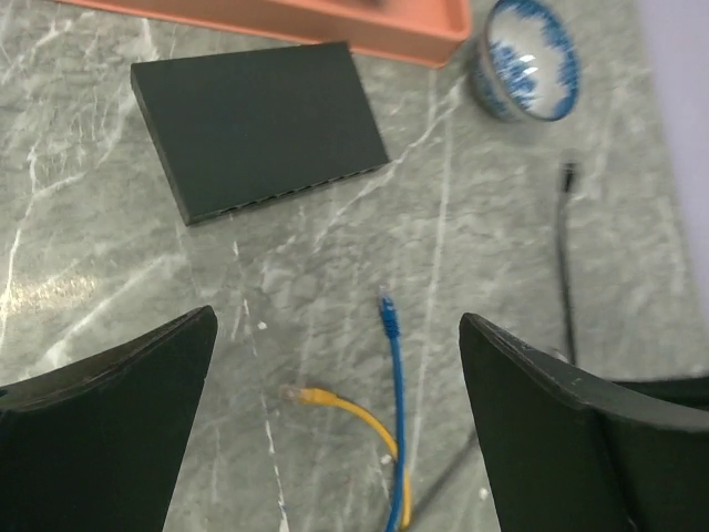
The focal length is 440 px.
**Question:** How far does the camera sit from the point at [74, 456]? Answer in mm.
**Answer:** Approx. 75 mm.

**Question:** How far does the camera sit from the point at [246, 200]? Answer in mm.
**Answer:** Approx. 282 mm.

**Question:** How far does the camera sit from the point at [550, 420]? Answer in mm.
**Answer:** Approx. 81 mm.

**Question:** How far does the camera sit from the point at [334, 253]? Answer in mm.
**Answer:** Approx. 334 mm.

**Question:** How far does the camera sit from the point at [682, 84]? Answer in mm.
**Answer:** Approx. 595 mm.

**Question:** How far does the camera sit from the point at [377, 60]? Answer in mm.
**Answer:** Approx. 375 mm.

